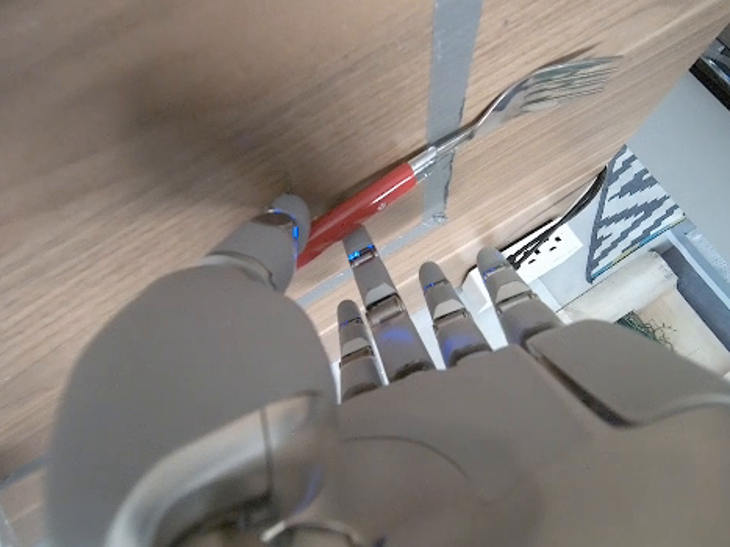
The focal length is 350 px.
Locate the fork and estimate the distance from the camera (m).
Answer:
[391, 186], 0.153 m

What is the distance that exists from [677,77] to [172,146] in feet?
1.086

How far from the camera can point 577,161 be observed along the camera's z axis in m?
0.296

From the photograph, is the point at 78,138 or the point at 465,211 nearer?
the point at 78,138

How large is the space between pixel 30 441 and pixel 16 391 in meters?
0.075

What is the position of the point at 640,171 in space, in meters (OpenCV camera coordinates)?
(0.429, -0.146, 0.545)

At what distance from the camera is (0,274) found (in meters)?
0.100

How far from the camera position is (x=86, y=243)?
0.349ft

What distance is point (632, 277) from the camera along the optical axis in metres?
0.519

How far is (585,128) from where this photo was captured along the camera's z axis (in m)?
0.243

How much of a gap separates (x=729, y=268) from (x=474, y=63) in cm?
61.5

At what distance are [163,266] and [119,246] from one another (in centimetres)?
2.1

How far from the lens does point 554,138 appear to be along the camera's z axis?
22.8 centimetres

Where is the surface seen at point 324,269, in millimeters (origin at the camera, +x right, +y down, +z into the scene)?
(-25, -2, 212)

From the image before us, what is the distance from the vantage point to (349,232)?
0.160 meters

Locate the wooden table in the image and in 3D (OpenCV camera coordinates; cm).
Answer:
[105, 161], at (-6.6, -2.6, 8.9)

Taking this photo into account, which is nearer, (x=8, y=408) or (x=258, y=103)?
(x=258, y=103)

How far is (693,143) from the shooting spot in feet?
3.775

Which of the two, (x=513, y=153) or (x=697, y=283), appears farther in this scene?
(x=697, y=283)
